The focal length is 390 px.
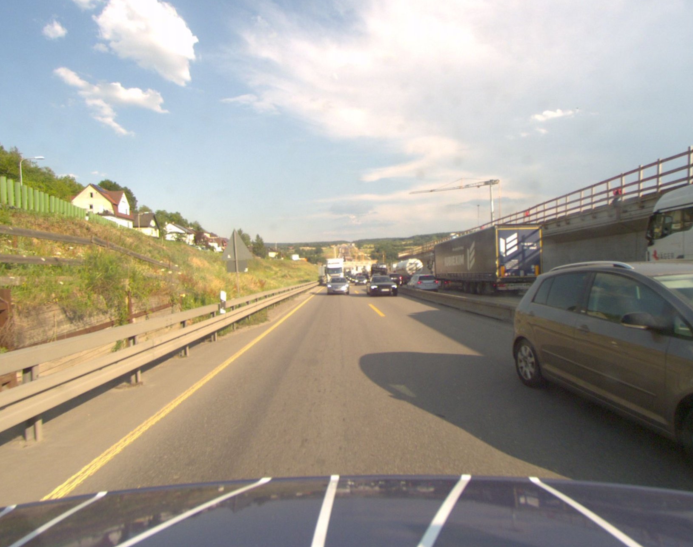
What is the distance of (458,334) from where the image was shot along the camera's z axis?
10.3 metres

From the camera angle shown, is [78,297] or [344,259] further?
[344,259]

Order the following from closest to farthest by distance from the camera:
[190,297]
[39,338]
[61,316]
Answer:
[39,338]
[61,316]
[190,297]

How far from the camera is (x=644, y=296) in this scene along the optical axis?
174 inches

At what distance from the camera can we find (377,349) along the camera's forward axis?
8521 millimetres

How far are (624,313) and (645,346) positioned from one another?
1621 mm

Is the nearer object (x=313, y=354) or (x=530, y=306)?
(x=530, y=306)

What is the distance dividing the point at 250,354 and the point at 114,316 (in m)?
3.05

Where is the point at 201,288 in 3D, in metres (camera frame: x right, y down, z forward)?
(-6.35, 0.65, 16.75)

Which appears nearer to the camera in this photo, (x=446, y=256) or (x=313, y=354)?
(x=313, y=354)

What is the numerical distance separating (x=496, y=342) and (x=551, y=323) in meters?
1.59

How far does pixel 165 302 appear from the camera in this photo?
10923 mm

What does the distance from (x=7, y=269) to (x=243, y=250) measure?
7716 mm

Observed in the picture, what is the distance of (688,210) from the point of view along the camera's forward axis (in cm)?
996

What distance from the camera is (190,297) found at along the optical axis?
14141 millimetres

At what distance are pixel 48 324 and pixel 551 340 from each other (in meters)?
7.49

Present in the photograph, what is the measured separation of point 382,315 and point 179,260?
20.3m

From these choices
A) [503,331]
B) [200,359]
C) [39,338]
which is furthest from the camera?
[200,359]

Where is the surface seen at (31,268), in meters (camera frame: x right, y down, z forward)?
(-5.52, -0.09, 6.62)

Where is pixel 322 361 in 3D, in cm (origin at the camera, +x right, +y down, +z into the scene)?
(-49, 172, 751)

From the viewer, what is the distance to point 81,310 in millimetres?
6601

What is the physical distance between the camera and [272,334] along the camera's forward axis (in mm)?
11128

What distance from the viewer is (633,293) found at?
4.45m
